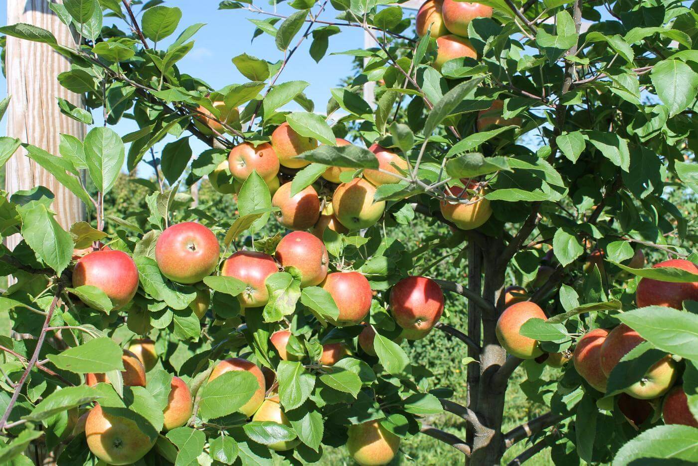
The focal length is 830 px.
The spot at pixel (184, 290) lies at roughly 103.6 cm from the camera.
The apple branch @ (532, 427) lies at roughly 136.5 cm from the camera.
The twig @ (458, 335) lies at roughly 138.1 cm from the camera.
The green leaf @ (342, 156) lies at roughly 84.6 cm from the camera.
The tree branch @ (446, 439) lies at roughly 139.3 cm from the camera.
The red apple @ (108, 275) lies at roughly 95.4 cm from the camera.
